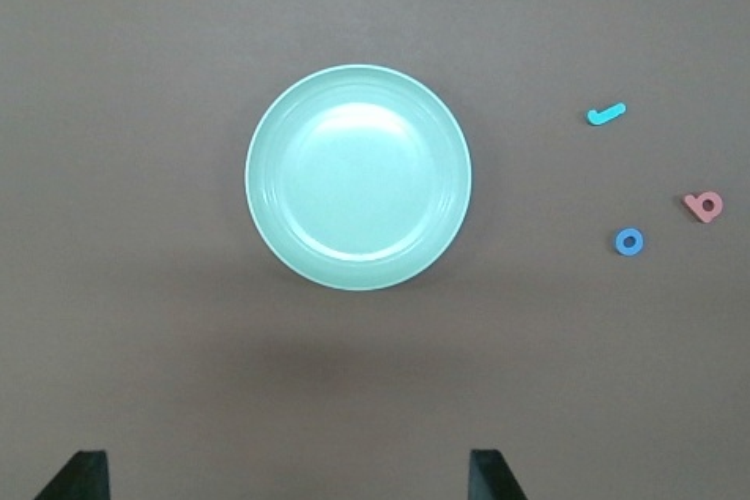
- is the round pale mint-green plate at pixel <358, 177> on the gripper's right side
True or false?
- True.
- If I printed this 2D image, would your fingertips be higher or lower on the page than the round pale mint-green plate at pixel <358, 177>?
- Lower.
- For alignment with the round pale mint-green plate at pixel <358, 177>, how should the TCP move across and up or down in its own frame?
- 1.4 in right and 3.0 in up.
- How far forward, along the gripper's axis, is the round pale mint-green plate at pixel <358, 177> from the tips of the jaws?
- 15.7 in.
